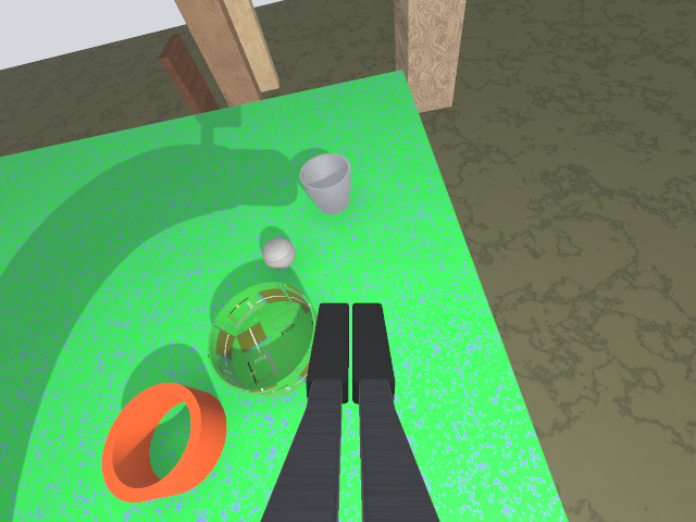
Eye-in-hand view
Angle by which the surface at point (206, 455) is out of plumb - 0 deg
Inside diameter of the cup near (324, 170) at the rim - 6.4 cm
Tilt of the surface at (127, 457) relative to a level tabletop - 90 deg
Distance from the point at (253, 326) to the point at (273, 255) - 9.1 cm
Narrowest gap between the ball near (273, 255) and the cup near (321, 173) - 6.9 cm
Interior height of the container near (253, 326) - 4.4 cm
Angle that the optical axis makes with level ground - 57 deg
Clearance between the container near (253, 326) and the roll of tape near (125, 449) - 2.6 cm
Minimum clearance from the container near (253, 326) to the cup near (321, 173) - 13.2 cm
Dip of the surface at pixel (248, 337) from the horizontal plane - 0 deg
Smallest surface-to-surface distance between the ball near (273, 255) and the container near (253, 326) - 3.8 cm
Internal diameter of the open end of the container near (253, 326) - 11.2 cm
